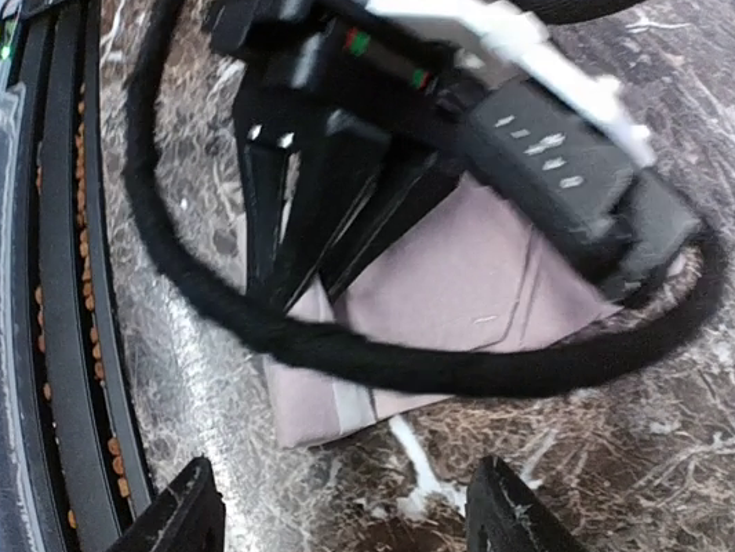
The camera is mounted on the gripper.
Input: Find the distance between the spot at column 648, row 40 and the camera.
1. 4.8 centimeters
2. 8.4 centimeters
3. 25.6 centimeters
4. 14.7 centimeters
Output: 3
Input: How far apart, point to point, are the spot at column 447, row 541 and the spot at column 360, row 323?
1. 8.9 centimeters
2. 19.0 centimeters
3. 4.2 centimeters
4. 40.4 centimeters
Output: 1
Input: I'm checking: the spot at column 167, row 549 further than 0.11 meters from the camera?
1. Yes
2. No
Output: 2
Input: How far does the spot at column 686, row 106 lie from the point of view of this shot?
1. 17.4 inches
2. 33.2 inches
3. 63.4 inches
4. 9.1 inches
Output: 4
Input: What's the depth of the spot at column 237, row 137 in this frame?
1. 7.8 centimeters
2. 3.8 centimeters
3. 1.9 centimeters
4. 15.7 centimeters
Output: 4
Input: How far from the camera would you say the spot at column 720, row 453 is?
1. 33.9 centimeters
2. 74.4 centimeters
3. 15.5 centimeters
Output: 3
